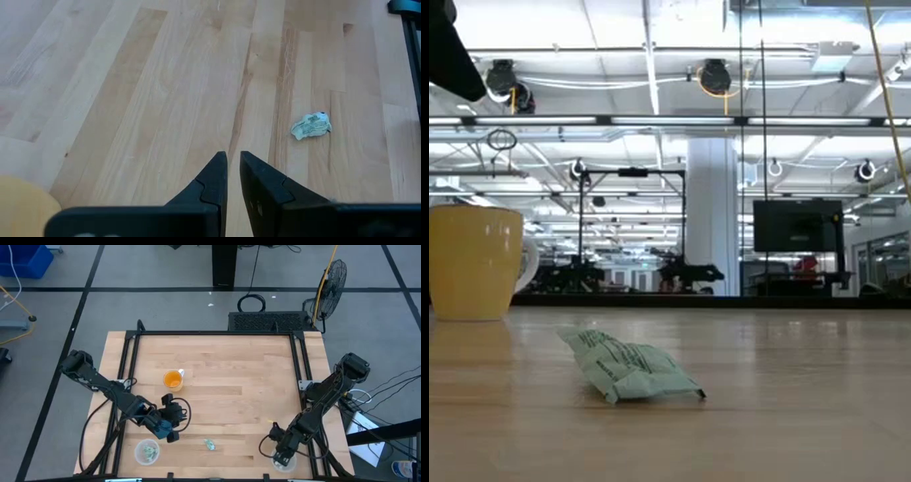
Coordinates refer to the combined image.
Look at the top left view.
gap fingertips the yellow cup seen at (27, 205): 18 cm.
